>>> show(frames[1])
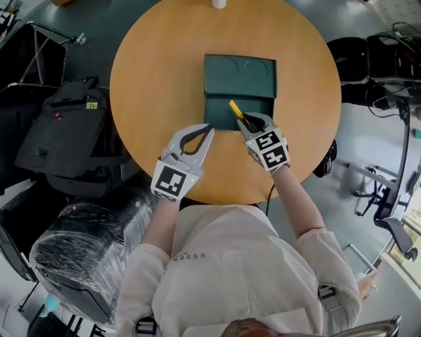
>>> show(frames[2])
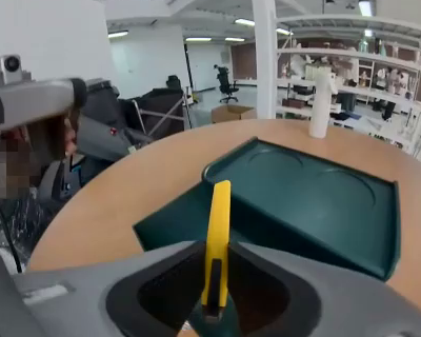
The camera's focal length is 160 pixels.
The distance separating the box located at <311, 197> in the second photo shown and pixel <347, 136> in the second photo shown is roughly 456 mm.
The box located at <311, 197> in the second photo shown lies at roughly 170 mm from the camera.
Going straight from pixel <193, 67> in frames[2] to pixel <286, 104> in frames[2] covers 4343 mm.
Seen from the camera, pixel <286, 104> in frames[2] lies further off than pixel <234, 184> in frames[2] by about 1890 mm.
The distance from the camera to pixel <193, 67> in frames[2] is 5041 mm.
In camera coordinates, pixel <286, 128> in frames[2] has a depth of 518 mm.
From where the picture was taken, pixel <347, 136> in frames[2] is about 430 mm away.
